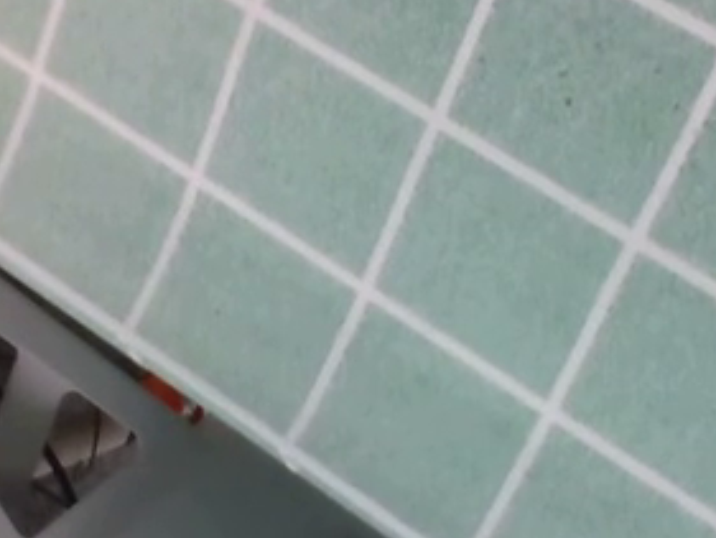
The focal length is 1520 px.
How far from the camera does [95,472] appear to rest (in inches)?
22.82

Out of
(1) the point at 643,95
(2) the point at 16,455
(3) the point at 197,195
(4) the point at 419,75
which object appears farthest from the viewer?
(2) the point at 16,455

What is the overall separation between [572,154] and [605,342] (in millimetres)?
37

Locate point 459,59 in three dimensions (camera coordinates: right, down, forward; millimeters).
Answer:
(20, -41, 302)

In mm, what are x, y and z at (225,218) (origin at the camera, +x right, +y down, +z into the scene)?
(-29, -11, 338)

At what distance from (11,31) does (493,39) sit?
123 mm

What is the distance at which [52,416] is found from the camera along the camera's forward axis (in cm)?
56.7

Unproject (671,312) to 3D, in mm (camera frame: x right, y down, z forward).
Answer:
(59, 8, 286)

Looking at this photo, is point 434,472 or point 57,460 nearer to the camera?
point 434,472

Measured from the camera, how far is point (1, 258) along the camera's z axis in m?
0.374

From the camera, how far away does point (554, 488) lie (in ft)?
0.996

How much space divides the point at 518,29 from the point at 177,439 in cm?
33.3

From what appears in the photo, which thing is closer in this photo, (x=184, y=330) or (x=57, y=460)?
(x=184, y=330)

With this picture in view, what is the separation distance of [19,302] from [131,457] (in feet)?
0.270

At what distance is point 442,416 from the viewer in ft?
1.035

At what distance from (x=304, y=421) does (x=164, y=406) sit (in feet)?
0.877

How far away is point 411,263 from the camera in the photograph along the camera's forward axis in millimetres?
315

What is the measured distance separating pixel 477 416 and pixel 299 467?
0.047 meters

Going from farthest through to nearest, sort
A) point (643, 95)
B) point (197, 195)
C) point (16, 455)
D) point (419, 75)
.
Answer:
point (16, 455) → point (197, 195) → point (419, 75) → point (643, 95)

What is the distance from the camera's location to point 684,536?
0.290 meters

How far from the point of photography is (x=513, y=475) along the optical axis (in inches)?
12.13

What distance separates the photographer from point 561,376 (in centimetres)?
30.0

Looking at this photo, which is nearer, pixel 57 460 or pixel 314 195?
pixel 314 195
